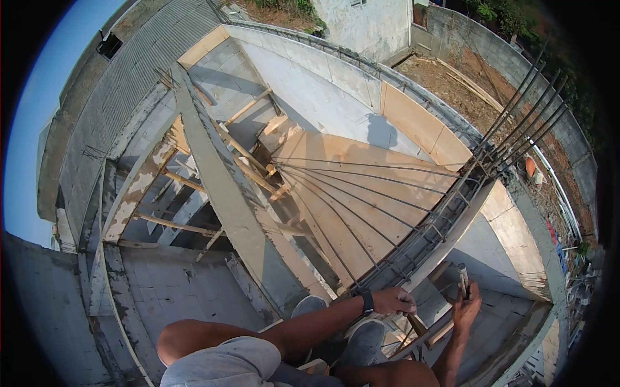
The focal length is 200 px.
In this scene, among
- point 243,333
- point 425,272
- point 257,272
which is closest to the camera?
point 243,333

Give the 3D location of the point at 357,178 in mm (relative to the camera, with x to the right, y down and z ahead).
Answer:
(287, -114, 1194)

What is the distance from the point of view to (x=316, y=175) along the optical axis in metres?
1.594

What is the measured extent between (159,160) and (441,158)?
6.079 ft

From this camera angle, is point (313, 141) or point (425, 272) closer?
point (425, 272)

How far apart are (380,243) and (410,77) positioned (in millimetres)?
5651

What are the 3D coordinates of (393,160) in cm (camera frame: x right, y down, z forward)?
(49.7, -22.3, 109.9)

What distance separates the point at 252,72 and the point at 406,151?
2.626m

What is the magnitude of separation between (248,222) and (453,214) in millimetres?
813

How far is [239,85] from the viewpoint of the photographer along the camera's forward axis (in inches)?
102.65

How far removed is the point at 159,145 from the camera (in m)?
1.132

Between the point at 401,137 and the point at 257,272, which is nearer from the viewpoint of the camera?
the point at 257,272

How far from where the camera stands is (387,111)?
34.93 inches

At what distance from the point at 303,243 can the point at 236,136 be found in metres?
2.446

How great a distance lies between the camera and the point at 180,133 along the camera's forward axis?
1211mm

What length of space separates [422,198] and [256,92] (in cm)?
302.0

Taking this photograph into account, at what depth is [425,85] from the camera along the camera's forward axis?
13.306 ft

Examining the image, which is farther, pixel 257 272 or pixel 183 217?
pixel 183 217

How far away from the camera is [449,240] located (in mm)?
550

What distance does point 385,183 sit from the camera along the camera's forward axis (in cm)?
98.6

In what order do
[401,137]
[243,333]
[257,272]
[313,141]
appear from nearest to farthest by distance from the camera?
[243,333] < [257,272] < [401,137] < [313,141]

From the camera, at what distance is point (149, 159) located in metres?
1.134

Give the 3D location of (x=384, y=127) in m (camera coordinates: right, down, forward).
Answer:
(0.432, -0.410, 1.047)
